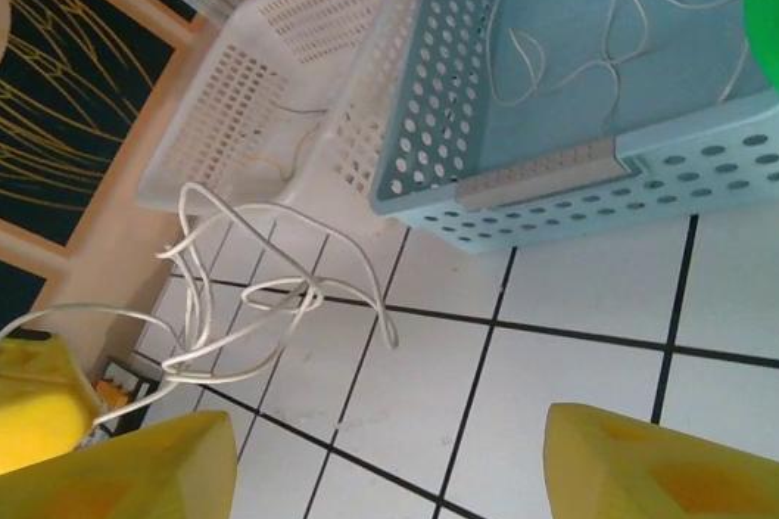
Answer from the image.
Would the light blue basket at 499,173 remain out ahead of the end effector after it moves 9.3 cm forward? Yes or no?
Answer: Yes
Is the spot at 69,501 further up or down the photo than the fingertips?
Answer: Down
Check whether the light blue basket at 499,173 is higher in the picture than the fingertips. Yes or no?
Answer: Yes
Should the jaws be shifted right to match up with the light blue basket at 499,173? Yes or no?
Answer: Yes
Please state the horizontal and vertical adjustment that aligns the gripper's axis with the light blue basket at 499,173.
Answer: 5.5 cm to the right / 2.6 cm down
